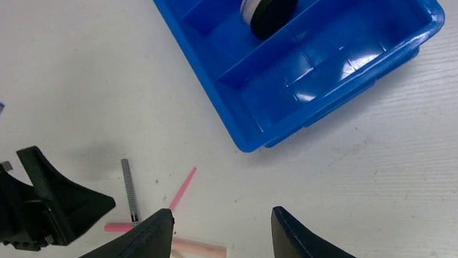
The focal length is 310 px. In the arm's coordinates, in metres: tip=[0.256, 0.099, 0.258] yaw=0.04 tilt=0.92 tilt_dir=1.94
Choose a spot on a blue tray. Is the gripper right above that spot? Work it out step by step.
Blue tray: at (352, 32)
Spot straight below the gripper: (307, 183)
Gap right in the image ≈ 0.052 m
Gap up in the image ≈ 0.162 m
Image right, in the arm's axes = (cos(yaw), sin(yaw)) = (cos(0.04), sin(0.04)) = (0.999, 0.040)
Image up, in the arm's axes = (-sin(yaw), cos(yaw)) = (-0.040, 0.999)
Move = gap right · image right + gap up · image up = 0.052 · (0.999, 0.040) + 0.162 · (-0.040, 0.999) = (0.045, 0.164) m
Goal = tip + move = (0.256, 0.099) + (0.045, 0.164) = (0.301, 0.263) m
Distance to move = √(0.045² + 0.164²) = 0.170 m
Lined up (within 0.02 m)? 0.170 ≥ 0.02, so no
